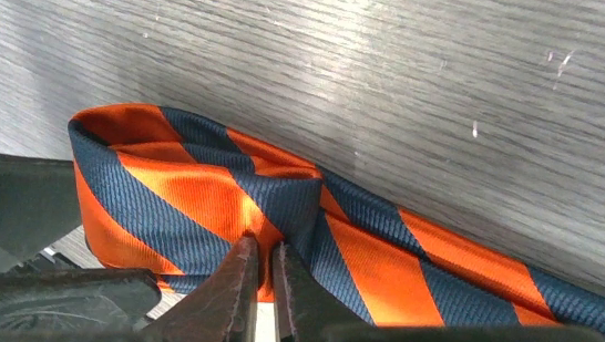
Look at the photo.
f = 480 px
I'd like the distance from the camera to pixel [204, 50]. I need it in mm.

roughly 147 mm

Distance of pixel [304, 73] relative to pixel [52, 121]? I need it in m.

roughly 0.146 m

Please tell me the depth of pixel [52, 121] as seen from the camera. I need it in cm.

roughly 21.8 cm

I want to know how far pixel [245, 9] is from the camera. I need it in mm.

roughly 132 mm

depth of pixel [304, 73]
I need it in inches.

roughly 5.2 in

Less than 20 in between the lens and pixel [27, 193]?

yes

